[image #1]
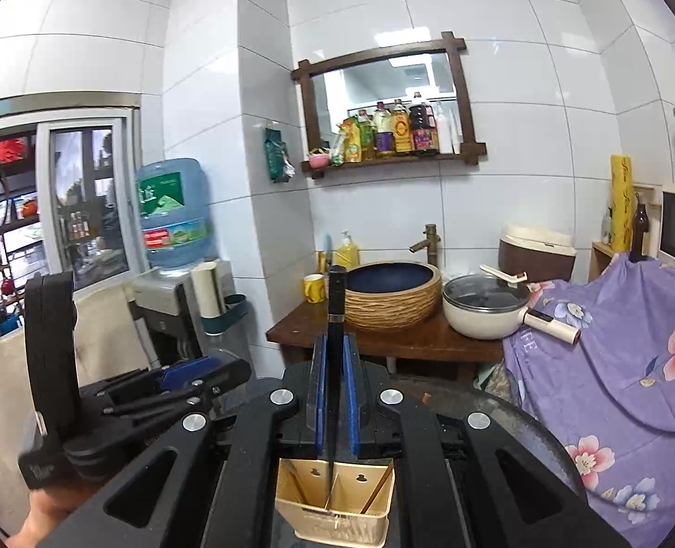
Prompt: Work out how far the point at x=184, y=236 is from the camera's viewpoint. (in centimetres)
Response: Roughly 86.6 cm.

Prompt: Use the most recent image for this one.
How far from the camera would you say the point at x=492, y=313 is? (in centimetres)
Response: 67.1 cm or so.

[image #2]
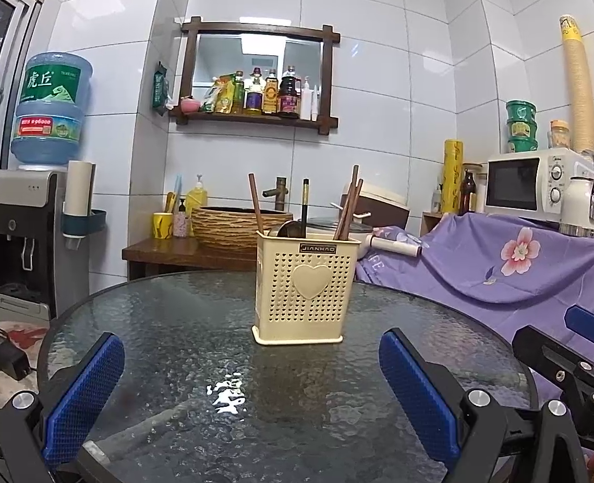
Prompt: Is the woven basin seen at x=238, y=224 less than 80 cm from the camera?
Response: No.

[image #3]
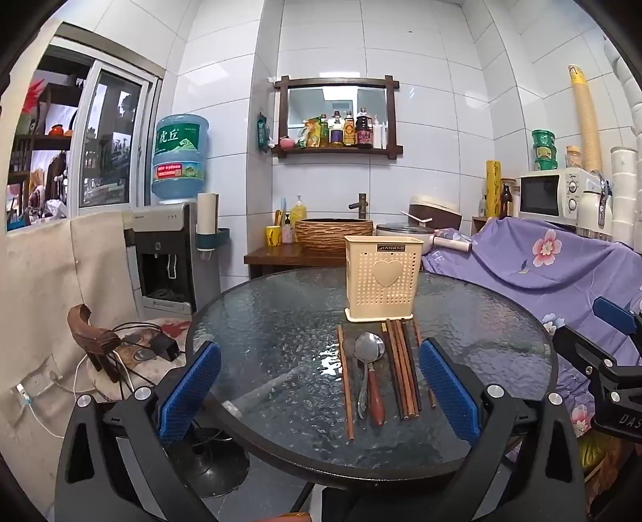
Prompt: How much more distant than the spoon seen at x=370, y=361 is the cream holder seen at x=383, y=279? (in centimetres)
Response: 10.8 cm more distance.

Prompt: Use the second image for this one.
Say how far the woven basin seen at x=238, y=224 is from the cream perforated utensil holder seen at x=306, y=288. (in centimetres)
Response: approx 63.4 cm

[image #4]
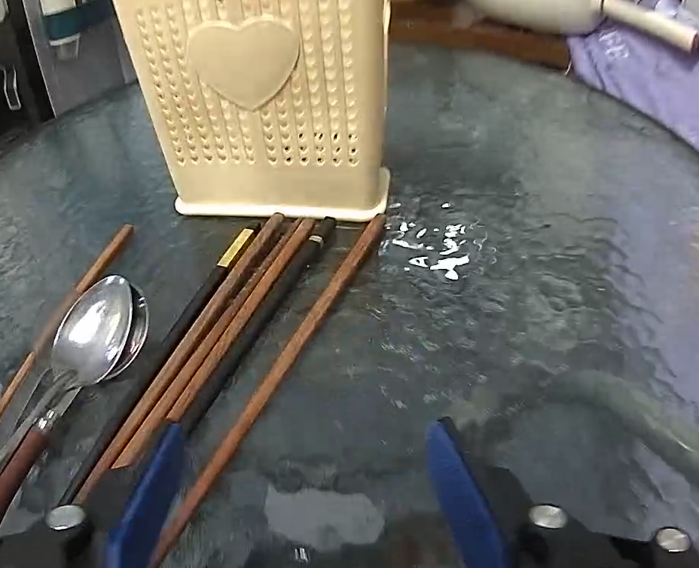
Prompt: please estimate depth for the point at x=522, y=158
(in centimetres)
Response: 32.6 cm.

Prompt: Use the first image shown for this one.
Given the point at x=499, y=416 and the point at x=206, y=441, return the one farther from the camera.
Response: That would be the point at x=499, y=416.

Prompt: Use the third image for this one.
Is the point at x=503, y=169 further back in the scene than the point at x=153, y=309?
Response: Yes.

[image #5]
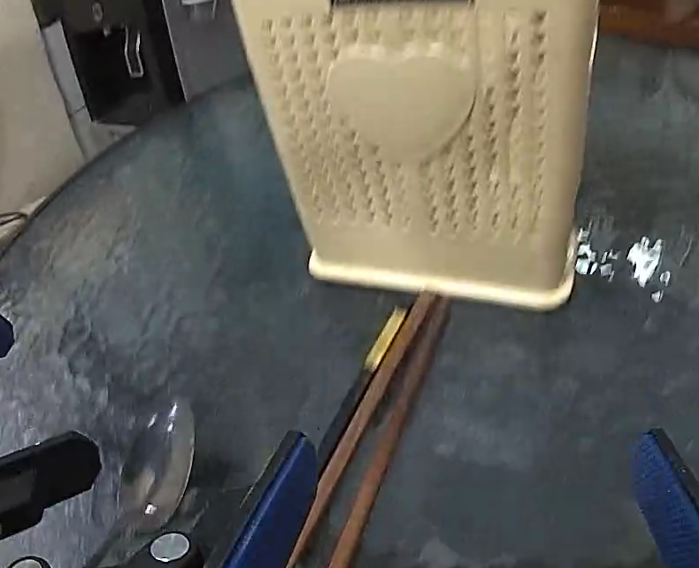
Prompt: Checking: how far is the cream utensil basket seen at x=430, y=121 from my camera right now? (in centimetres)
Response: It's about 19.3 cm away.

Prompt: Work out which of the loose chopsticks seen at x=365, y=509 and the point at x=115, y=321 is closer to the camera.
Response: I'd say the loose chopsticks seen at x=365, y=509.

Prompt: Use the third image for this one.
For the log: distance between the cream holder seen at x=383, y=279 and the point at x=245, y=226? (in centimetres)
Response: roughly 84.3 cm

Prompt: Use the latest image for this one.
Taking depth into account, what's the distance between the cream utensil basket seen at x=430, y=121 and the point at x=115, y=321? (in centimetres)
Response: Straight line: 20.7 cm.

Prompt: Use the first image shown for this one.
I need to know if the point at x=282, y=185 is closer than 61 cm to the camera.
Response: No.

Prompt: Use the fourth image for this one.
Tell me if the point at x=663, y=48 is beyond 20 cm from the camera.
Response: Yes.

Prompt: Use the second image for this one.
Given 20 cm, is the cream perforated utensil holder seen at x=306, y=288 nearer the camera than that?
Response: No.

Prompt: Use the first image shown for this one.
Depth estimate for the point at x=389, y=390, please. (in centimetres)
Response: About 8.2 cm from the camera.

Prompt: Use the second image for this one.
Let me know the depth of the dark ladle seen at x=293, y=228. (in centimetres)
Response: The camera is 47.0 cm from the dark ladle seen at x=293, y=228.

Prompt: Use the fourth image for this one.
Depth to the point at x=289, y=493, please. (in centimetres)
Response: The point at x=289, y=493 sits about 15.2 cm away.

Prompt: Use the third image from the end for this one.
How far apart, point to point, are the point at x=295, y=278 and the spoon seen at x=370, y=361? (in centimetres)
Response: Approximately 44.6 cm.

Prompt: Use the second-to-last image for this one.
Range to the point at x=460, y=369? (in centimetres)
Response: Its depth is about 19.0 cm.

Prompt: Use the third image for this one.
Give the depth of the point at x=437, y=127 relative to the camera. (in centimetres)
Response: 123.3 cm or so.

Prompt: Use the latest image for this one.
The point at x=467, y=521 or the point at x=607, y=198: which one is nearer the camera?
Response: The point at x=467, y=521 is closer.

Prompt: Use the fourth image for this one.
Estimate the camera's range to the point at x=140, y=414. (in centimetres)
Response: 17.0 cm, roughly.

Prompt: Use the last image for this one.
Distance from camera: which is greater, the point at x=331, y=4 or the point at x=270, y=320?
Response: The more distant is the point at x=270, y=320.

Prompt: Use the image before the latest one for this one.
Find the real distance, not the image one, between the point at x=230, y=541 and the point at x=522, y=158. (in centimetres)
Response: 31.4 cm or so.

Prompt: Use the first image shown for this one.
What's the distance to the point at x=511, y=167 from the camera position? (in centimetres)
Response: It's 90.3 cm away.

